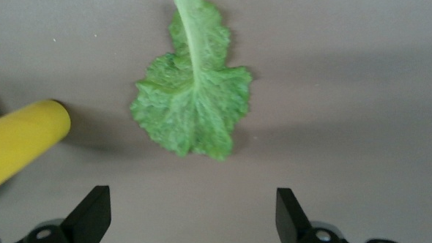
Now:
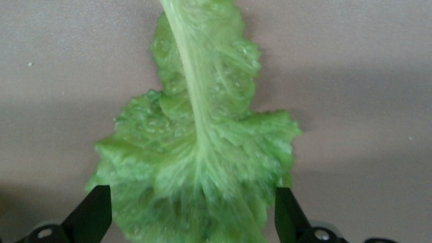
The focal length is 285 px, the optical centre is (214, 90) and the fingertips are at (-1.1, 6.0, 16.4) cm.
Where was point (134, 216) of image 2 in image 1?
[156, 125]
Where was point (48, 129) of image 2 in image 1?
[105, 74]
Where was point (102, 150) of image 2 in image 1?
[140, 85]
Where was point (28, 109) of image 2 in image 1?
[93, 62]
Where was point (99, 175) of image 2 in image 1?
[138, 100]
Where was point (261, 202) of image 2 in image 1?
[230, 119]
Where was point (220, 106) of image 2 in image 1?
[207, 62]
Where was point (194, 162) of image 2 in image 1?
[192, 93]
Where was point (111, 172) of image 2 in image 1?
[145, 98]
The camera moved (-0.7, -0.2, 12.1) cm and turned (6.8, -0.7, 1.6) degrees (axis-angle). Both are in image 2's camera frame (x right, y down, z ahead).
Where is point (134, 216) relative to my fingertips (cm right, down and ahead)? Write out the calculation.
Match in image 1: (156, 125)
Lens distortion: small
Without the rotation = (156, 125) rotated by (-6.8, 0.7, -1.6) degrees = (160, 161)
Disparity in y = 161 - 216 = -55 px
Pixels from centre = 161 - 90 = 71 px
Depth = (focal length * move down - pixels from centre * move ahead) / disparity = (285 * (-0.2) - 71 * 12.1) / (-55) = (-57 - 859.1) / (-55) = -916.1 / (-55) = 16.7 cm
Right of the camera = (x - centre x) * depth / focal length = (134 - 214) * 16.7 / 285 = -4.7 cm
Down from the camera = (y - centre y) * depth / focal length = (216 - 90) * 16.7 / 285 = 7.4 cm
Offset = (right, down, depth) - fingertips = (-4.7, 7.4, 16.7) - (-1.1, 6.0, 16.4) = (-3.6, 1.4, 0.3) cm
Is that point where the fingertips would close? maybe
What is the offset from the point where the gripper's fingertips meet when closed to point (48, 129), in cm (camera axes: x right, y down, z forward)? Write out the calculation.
Match in image 1: (105, 74)
Lens distortion: small
Without the rotation = (105, 74) rotated by (-6.8, 0.7, -1.6) degrees = (109, 111)
Disparity in x = 109 - 48 = 61 px
Pixels from centre = 109 - 214 = -105 px
Depth = (focal length * move right - pixels from centre * move ahead) / disparity = (285 * (-0.7) - (-105) * 12.1) / 61 = (-199.5 - (-1270.5)) / 61 = 1071 / 61 = 17.6 cm
Right of the camera = (x - centre x) * depth / focal length = (48 - 214) * 17.6 / 285 = -10.3 cm
Down from the camera = (y - centre y) * depth / focal length = (129 - 90) * 17.6 / 285 = 2.4 cm
Offset = (right, down, depth) - fingertips = (-10.3, 2.4, 17.6) - (-1.1, 6.0, 16.4) = (-9.2, -3.6, 1.2) cm
Is that point where the fingertips would close? no
